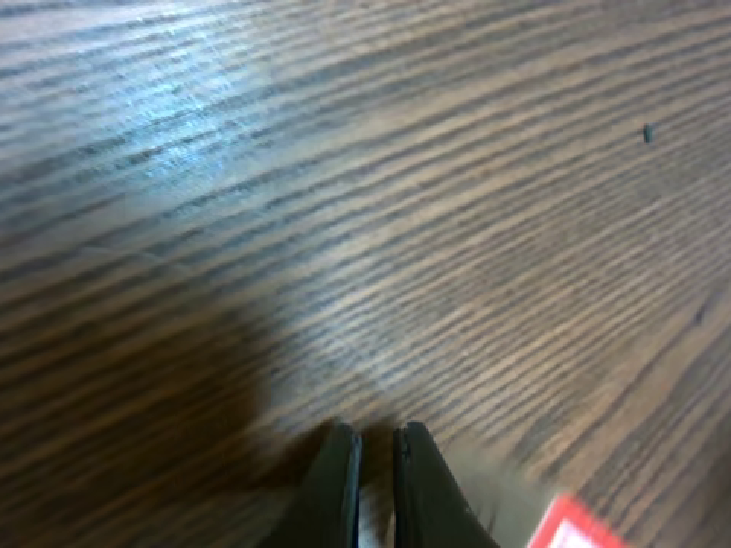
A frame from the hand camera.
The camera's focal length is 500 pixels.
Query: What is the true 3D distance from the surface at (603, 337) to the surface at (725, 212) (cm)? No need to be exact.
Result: 6
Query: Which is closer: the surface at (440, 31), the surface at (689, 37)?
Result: surface at (440, 31)
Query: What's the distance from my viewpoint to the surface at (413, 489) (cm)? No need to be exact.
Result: 7
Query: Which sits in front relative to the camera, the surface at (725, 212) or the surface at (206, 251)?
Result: surface at (206, 251)
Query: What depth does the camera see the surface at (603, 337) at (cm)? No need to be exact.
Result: 13
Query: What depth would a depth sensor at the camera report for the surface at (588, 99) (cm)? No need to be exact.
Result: 12
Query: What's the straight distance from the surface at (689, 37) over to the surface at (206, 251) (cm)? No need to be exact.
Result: 14
